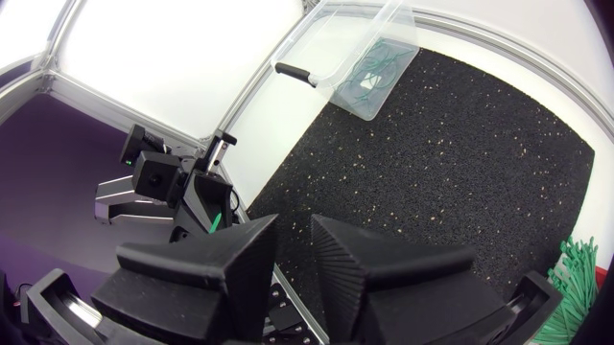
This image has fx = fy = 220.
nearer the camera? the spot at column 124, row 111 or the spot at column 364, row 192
spot at column 364, row 192
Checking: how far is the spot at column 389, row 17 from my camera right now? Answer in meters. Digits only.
0.263
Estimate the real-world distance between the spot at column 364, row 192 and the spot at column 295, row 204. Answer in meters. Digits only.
0.160
